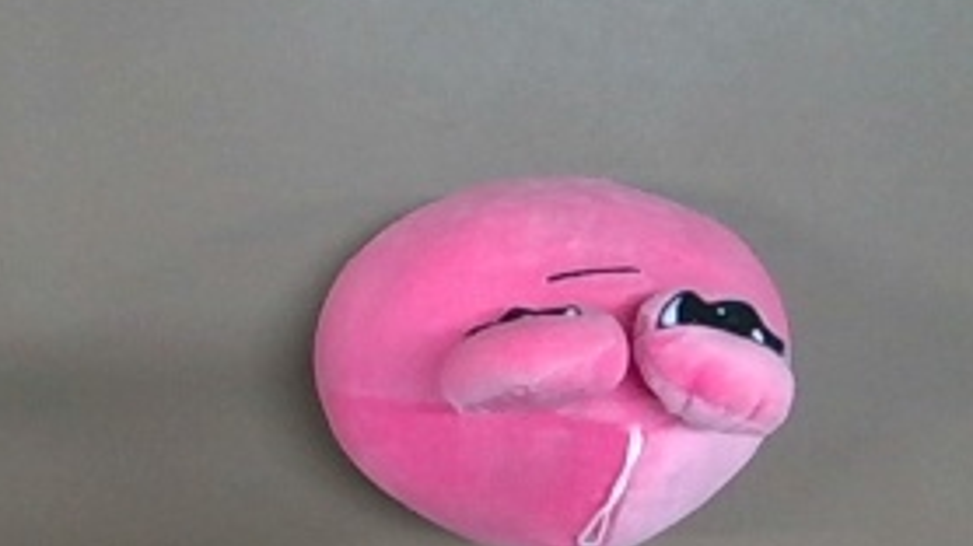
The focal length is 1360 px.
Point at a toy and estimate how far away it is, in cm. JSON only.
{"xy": [551, 358], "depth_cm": 43.6}
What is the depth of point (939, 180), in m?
0.595
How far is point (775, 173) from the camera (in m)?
0.598
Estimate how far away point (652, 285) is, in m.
0.486
